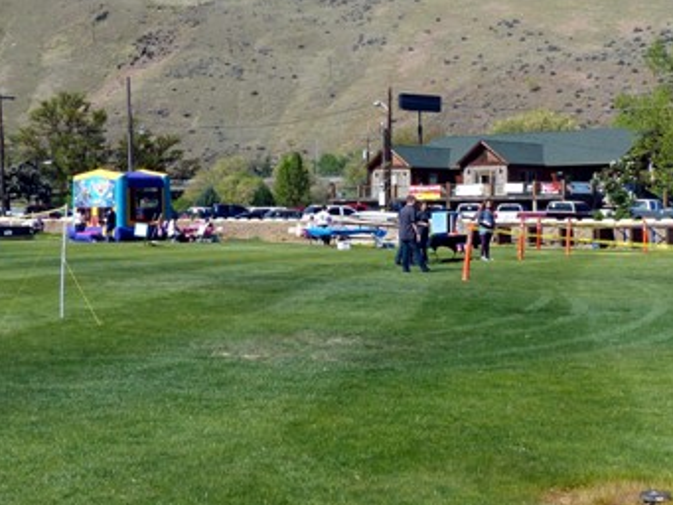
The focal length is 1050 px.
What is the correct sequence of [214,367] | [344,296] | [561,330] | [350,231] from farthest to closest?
[350,231]
[344,296]
[561,330]
[214,367]

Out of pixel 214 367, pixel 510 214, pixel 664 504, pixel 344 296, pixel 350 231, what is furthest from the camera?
pixel 510 214

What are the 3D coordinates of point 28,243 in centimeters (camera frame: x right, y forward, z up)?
(-1343, 4611, 39)

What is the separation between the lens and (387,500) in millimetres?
7573

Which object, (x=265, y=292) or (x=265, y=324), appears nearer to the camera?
(x=265, y=324)

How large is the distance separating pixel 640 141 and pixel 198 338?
58.4 m

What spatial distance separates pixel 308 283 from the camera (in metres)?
23.8

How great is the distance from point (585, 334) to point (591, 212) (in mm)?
57450

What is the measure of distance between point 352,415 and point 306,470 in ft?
6.38

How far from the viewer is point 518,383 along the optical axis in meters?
12.1

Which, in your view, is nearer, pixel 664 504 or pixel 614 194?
pixel 664 504

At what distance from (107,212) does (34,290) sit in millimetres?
27453

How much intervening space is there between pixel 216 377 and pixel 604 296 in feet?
37.7

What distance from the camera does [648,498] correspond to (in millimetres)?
7416

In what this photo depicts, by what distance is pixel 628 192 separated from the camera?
6850 cm

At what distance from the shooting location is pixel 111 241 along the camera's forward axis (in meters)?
47.9

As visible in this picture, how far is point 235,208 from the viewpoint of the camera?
7707 cm

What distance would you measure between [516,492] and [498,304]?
472 inches

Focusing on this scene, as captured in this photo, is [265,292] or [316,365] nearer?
[316,365]

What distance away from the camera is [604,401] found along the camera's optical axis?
11.1 meters

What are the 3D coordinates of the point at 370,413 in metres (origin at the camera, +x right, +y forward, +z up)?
(0.34, 10.34, -1.59)

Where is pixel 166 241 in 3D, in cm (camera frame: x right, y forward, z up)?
(-775, 4813, 50)

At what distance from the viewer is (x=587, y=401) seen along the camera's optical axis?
11100mm
